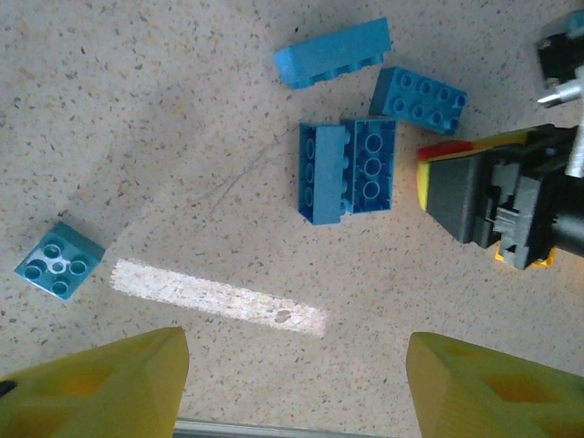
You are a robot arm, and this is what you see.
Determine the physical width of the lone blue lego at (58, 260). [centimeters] 3.2 cm
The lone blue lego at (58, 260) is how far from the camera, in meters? 0.201 m
